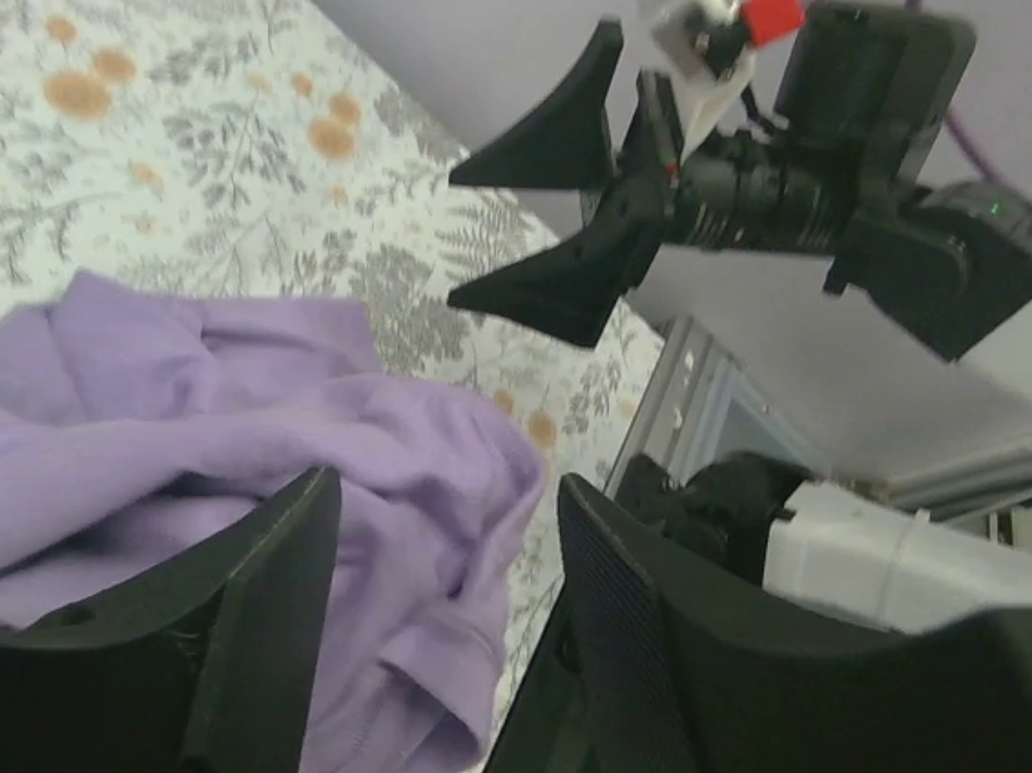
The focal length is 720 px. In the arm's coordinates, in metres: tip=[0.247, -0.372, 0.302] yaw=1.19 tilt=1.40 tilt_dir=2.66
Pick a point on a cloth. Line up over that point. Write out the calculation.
Cloth: at (22, 482)
Going straight down, the gripper lands at: (156, 659)
Error right in the picture ≈ -0.080 m
Error up in the picture ≈ 0.043 m
Picture right, in the arm's axes = (cos(yaw), sin(yaw)) = (cos(1.19), sin(1.19)) = (0.372, 0.928)
Picture up, in the arm's axes = (-sin(yaw), cos(yaw)) = (-0.928, 0.372)
Move = error right * picture right + error up * picture up = -0.080 * (0.372, 0.928) + 0.043 * (-0.928, 0.372) = (-0.070, -0.058) m
New position = tip + move = (0.247, -0.372) + (-0.070, -0.058) = (0.177, -0.430) m
Distance to move = sqrt((-0.070)^2 + (-0.058)^2) = 0.091 m
Lined up before the move (within 0.02 m)? 0.091 >= 0.02, so no
